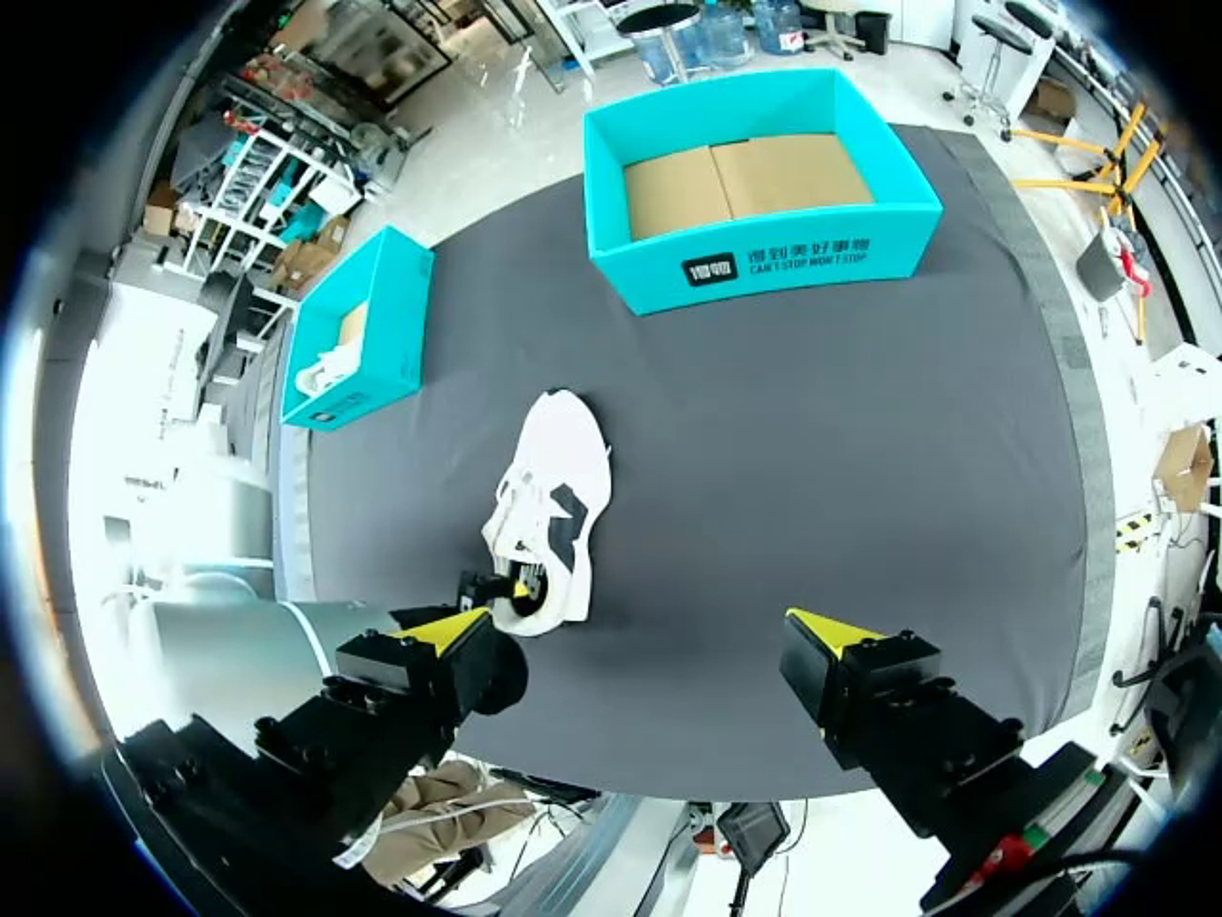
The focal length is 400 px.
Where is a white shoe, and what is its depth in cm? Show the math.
Pixel: (554, 495)
Edges: (496, 504), (594, 523)
Apparent size = √((594 - 496)² + (523 - 504)²) = 100 px
Real size ≈ 11.6 cm
Depth = focal length · real size / apparent size = 400 · 11.6 / 100 = 46.4 cm
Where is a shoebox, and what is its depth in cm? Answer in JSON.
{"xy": [745, 182], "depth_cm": 45.0}
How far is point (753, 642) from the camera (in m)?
0.414
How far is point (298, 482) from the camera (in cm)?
77.1
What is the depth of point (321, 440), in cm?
73.2
